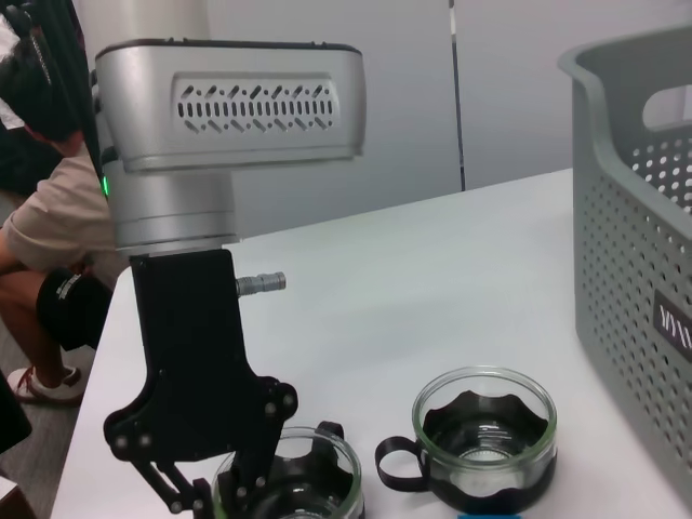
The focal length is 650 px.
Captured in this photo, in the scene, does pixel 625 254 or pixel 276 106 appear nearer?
pixel 276 106

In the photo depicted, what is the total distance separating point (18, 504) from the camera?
747mm

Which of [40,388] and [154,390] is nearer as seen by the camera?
[154,390]

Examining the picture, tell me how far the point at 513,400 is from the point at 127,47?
0.271m

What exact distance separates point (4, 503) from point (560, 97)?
770mm

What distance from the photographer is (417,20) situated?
2.303 ft

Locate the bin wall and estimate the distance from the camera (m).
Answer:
(633,261), 0.331 m

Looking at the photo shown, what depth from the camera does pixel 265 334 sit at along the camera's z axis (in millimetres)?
528

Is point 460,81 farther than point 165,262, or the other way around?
point 460,81

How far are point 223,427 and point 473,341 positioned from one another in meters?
0.232

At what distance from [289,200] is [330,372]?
1.192 ft

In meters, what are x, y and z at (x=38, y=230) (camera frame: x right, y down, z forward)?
(-0.641, -0.065, 1.346)

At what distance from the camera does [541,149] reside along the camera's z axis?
78.4cm

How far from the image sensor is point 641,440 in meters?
0.364

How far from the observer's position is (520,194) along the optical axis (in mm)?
669

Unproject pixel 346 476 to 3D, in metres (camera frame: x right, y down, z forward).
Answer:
(-0.003, 0.113, 0.348)

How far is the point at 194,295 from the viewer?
0.286 meters

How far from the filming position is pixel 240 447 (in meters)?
0.303
